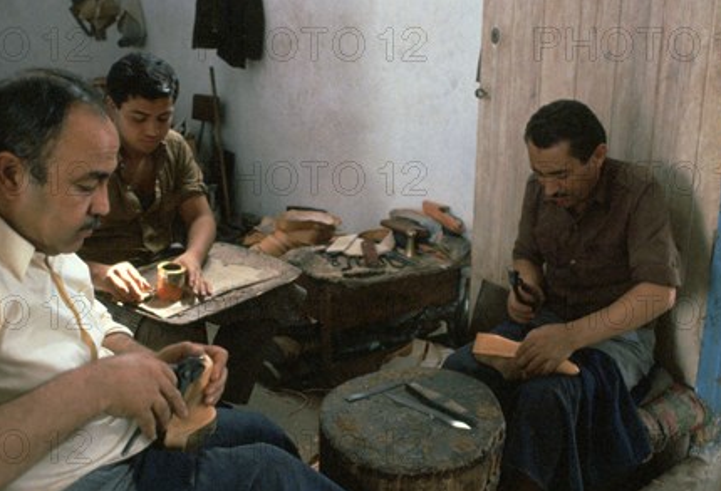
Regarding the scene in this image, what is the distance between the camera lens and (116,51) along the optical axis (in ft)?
25.4

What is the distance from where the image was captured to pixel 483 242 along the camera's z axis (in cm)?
374

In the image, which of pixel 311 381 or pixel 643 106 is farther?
pixel 311 381

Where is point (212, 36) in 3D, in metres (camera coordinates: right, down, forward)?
(-1.18, -1.67, 5.86)

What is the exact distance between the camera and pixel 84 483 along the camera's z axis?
167 centimetres

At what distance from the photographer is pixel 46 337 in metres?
1.66

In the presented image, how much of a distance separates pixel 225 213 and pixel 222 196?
0.19m

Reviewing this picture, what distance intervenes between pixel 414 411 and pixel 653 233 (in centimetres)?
111

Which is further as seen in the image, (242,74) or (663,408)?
(242,74)

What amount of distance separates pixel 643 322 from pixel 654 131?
2.53ft

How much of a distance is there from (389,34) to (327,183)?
4.38 ft

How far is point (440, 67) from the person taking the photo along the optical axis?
4624mm

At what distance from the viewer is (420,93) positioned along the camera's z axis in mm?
4790

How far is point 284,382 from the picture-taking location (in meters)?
4.13

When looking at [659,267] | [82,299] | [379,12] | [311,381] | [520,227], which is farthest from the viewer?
[379,12]

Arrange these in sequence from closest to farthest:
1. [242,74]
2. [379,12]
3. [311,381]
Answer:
[311,381]
[379,12]
[242,74]

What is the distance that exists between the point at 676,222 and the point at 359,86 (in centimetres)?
286

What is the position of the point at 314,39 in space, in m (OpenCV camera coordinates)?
(-0.34, -1.54, 5.50)

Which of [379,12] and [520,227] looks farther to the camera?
[379,12]

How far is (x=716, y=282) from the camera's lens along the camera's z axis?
9.28ft

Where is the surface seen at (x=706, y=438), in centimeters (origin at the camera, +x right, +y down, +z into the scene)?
(142, 79, 304)

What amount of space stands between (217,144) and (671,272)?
4819mm

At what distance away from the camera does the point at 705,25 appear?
2626mm
